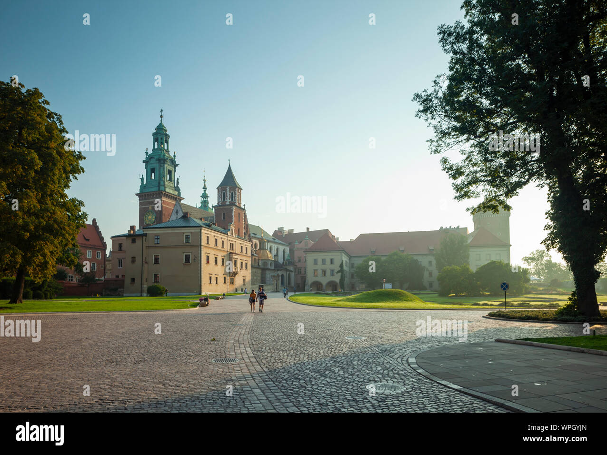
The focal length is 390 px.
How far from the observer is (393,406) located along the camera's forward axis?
574 cm

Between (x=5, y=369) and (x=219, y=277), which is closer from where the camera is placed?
(x=5, y=369)

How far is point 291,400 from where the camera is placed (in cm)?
600

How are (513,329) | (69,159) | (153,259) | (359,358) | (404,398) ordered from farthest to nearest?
(153,259)
(69,159)
(513,329)
(359,358)
(404,398)

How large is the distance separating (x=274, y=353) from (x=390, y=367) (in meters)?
3.21

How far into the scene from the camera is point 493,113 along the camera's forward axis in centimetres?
1976

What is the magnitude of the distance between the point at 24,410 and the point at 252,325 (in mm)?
12382

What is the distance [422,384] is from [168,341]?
856cm

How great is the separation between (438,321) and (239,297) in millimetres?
39306

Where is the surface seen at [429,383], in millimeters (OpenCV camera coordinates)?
(2248, 2789, 7051)

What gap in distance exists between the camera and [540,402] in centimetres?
578

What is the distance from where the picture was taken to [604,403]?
5692 mm

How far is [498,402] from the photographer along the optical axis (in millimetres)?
5809

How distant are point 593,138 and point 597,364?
43.9ft

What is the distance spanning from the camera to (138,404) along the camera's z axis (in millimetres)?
5709

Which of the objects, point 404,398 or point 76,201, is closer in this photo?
point 404,398

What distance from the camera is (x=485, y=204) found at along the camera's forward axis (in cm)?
2314

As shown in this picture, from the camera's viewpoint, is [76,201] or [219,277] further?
[219,277]

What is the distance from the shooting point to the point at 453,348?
11.1 m

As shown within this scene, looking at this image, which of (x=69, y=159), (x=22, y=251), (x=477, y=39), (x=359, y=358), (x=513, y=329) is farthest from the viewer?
(x=69, y=159)

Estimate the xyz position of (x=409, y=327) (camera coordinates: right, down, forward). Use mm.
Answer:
(4548, 4316, 17025)

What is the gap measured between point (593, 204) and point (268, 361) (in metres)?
17.9

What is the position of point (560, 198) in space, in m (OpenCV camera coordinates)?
(12.34, -1.38, 19.07)
